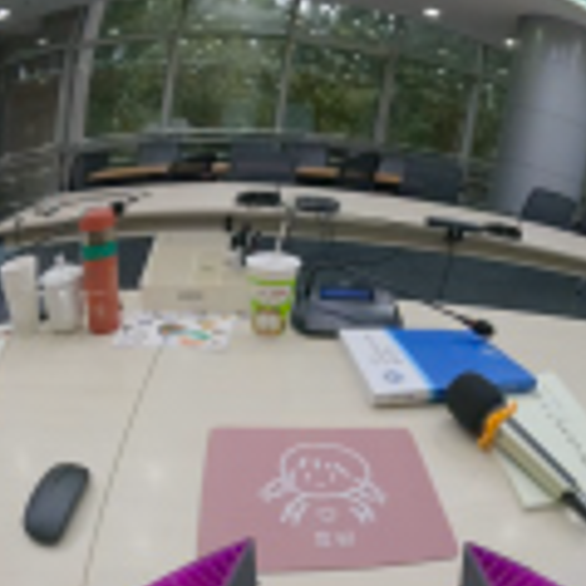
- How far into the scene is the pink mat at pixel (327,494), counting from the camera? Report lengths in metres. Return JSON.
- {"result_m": 0.42}
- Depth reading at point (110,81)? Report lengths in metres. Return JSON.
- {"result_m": 4.65}
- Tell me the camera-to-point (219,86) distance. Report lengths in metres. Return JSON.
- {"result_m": 4.95}
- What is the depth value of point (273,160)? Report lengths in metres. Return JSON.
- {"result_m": 2.92}
